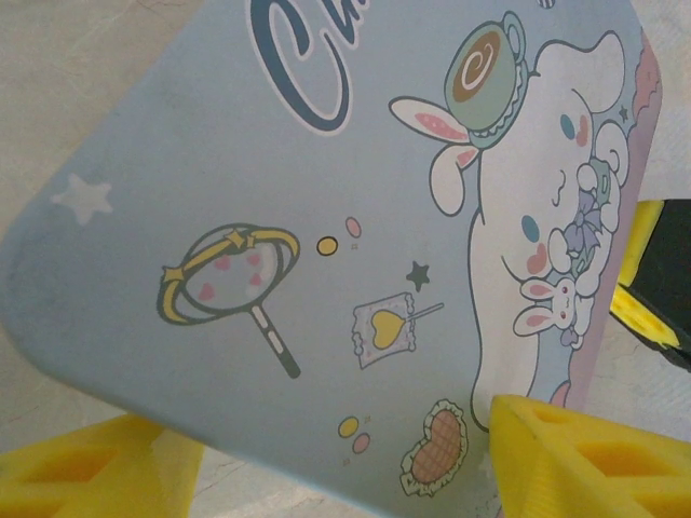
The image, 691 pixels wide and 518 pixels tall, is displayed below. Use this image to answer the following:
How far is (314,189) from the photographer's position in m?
0.07

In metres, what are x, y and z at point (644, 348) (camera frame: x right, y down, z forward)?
(0.223, 0.064, 0.306)

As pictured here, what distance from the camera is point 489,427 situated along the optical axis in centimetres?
9.3

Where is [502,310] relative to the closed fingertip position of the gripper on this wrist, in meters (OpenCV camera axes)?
(0.036, -0.024, 0.002)

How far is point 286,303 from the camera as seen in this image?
0.07m

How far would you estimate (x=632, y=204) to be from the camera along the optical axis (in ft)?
0.43

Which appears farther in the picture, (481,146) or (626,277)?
(626,277)

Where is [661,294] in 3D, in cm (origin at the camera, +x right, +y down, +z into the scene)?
(11.6, 1.2, 15.1)

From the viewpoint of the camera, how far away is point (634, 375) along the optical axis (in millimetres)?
296

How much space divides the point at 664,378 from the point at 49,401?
0.40 metres

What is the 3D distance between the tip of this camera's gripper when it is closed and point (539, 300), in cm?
5.5

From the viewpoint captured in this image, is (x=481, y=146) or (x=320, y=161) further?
(x=481, y=146)

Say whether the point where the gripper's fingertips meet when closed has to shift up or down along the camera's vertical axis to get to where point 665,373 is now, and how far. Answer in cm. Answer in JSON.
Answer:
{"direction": "down", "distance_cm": 5.3}

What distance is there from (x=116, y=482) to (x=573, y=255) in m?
0.11

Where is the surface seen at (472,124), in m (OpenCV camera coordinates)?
(0.028, -0.029, 0.089)

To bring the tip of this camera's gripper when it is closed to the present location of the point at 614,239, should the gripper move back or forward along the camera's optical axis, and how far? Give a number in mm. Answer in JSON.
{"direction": "forward", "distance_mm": 32}

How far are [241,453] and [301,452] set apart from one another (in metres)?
0.01

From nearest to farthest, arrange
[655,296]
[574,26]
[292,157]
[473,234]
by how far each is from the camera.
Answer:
[292,157] → [473,234] → [574,26] → [655,296]

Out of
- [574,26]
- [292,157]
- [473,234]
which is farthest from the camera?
[574,26]

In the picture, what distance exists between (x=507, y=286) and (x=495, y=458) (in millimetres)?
37

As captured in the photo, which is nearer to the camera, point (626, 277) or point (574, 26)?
point (574, 26)

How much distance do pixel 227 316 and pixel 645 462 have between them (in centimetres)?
6.9

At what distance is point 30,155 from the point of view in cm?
10.8

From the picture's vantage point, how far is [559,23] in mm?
106

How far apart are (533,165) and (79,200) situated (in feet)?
0.31

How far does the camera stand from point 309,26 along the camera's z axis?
0.07 m

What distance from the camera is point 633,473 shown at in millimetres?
69
